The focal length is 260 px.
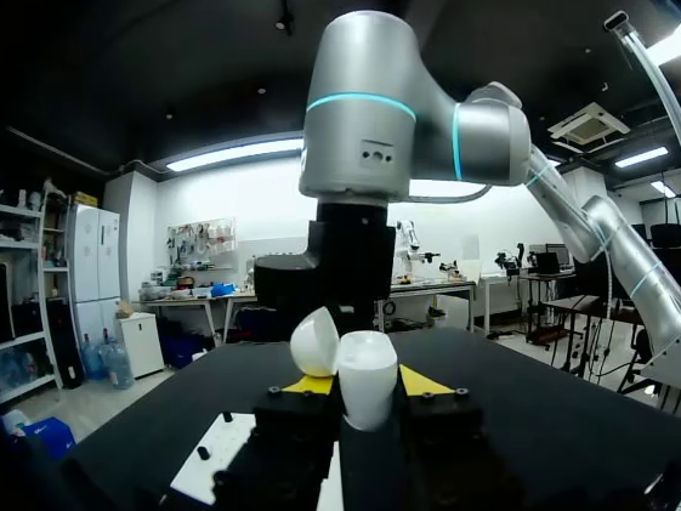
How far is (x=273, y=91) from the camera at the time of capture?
2.672 m

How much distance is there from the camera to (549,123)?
99.82 inches

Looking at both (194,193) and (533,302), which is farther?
(194,193)

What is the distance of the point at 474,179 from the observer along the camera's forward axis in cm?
24.0

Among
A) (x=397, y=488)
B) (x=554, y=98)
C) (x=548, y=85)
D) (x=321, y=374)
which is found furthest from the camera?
(x=554, y=98)

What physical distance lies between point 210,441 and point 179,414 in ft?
0.349

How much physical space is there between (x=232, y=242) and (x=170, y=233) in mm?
1133

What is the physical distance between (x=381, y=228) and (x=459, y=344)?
0.437 m

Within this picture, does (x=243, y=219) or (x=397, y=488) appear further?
(x=243, y=219)

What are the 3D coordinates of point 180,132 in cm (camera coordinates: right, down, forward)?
(-231.1, -174.0, 279.8)

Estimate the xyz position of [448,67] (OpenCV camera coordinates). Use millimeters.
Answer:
(1202, -2328, 2282)

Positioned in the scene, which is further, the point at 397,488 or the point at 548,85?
the point at 548,85

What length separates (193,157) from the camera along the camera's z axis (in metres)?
2.724

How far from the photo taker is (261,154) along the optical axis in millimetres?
3202

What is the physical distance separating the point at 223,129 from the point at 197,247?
1.603 meters

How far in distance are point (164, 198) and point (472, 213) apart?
455.2cm

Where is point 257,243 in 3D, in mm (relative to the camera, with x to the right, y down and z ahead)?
(-1043, -160, 3117)

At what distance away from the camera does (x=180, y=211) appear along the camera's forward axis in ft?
10.500

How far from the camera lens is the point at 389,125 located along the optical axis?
0.170 m

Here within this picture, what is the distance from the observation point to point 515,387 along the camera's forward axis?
265mm

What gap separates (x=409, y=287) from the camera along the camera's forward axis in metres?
2.196

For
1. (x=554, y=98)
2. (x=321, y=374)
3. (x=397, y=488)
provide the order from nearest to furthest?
(x=321, y=374), (x=397, y=488), (x=554, y=98)

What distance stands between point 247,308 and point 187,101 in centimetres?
280.1
